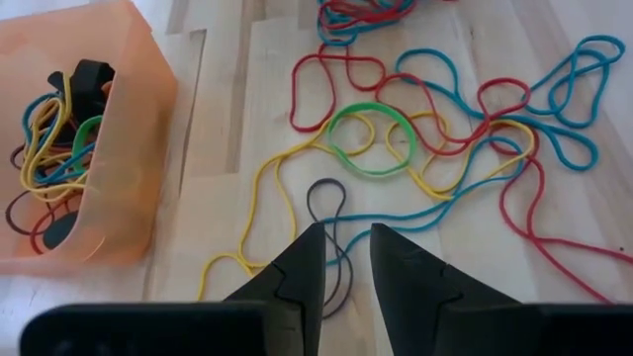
- Along the gripper's pointing direction, would the translucent orange bin at [100, 31] lie beyond a 3.2 inches advance? (Y/N)
- Y
- Estimate the vertical offset, in the end effector's frame, from the end-effector axis to the translucent orange bin at [100, 31]. Roughly is fine. Don't use digits.
- up: three inches
- How much do the fingers need to go left or right to get in line with the translucent orange bin at [100, 31]? Roughly is fine. Don't use digits.
- left: seven inches
